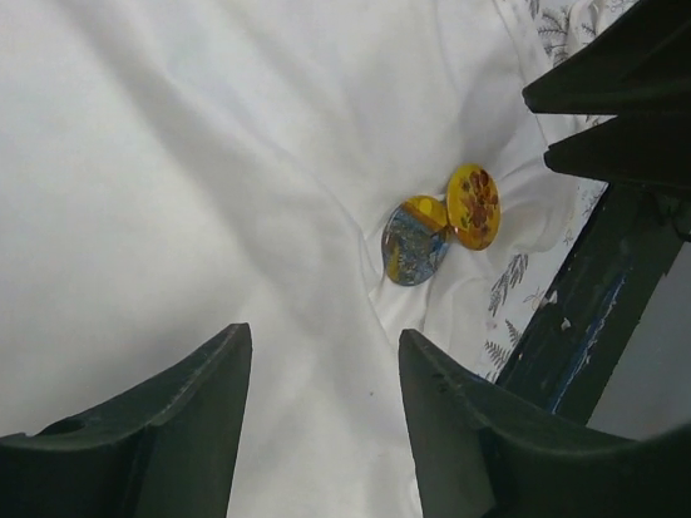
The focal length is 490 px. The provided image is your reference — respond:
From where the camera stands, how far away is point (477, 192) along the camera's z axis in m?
0.252

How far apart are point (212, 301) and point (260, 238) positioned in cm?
3.0

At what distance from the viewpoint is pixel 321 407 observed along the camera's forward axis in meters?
0.225

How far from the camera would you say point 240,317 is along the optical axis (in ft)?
0.634

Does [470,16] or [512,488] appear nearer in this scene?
[512,488]

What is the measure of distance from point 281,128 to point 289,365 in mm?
98

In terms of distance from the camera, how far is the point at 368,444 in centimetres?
24.6

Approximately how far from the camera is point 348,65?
0.674 ft

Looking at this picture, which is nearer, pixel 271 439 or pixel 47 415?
pixel 47 415

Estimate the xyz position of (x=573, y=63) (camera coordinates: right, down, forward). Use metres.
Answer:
(0.089, -0.076, 0.196)

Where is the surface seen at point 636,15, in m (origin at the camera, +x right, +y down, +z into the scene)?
(0.106, -0.088, 0.185)

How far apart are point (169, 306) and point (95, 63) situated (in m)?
0.083

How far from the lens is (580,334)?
1.182 ft

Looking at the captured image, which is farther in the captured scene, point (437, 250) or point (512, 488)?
point (437, 250)

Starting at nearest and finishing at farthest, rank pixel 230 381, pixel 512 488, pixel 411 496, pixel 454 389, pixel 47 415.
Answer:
pixel 512 488 → pixel 454 389 → pixel 230 381 → pixel 47 415 → pixel 411 496

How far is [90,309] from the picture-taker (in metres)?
0.160

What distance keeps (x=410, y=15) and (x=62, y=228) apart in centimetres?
16.9

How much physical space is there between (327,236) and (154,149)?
7.1 centimetres

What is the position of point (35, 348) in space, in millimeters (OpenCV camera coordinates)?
(-99, 29, 152)

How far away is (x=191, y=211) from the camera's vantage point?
176 mm

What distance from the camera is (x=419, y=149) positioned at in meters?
0.235

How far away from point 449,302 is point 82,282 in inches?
7.10

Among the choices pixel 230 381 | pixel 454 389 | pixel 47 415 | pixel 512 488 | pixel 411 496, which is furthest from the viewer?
pixel 411 496
